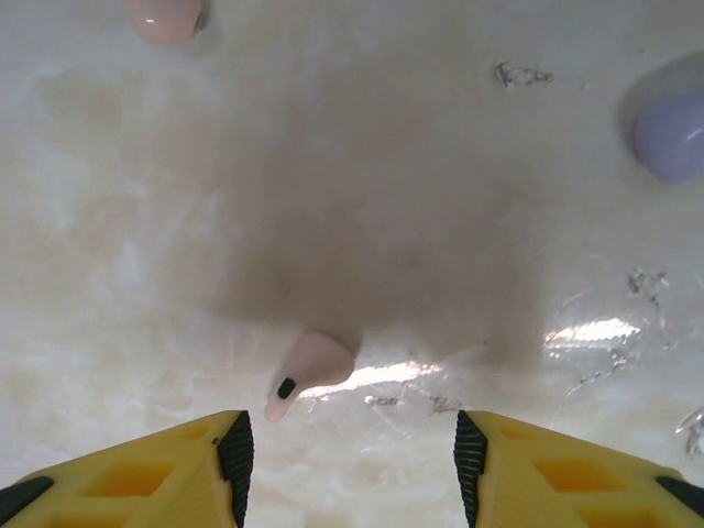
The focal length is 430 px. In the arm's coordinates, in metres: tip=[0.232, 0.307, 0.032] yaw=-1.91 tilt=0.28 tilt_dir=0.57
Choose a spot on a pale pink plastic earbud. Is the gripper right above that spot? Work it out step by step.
Pale pink plastic earbud: pixel (167, 22)
Spot straight below the gripper: (373, 376)
Gap right in the image ≈ -0.049 m
Gap up in the image ≈ 0.087 m
Image right, in the arm's axes = (cos(yaw), sin(yaw)) = (cos(-1.91), sin(-1.91)) = (-0.333, -0.943)
Image up, in the arm's axes = (-sin(yaw), cos(yaw)) = (0.943, -0.333)
Move = gap right · image right + gap up · image up = -0.049 · (-0.333, -0.943) + 0.087 · (0.943, -0.333) = (0.098, 0.017) m
New position = tip + move = (0.232, 0.307) + (0.098, 0.017) = (0.330, 0.324) m
Distance to move = √(0.098² + 0.017²) = 0.099 m
Lined up (within 0.02 m)? 0.099 ≥ 0.02, so no
